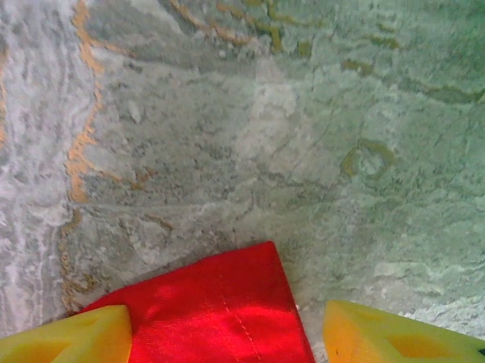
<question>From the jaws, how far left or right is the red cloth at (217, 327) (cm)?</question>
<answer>left by 0.3</answer>
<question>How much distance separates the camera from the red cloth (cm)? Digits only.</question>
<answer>9.6</answer>
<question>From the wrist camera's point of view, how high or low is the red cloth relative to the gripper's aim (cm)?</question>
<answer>down by 0.5</answer>
